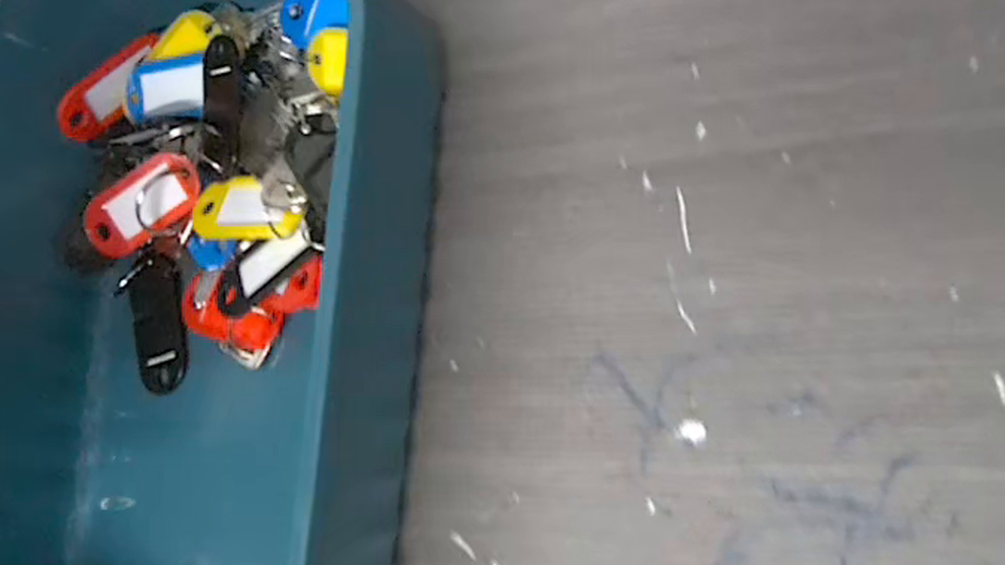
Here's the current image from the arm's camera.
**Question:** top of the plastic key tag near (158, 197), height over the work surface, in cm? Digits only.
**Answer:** 4.3

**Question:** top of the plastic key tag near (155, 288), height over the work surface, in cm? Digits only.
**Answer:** 2.6

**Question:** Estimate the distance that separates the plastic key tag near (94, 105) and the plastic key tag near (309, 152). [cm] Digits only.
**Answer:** 8.6

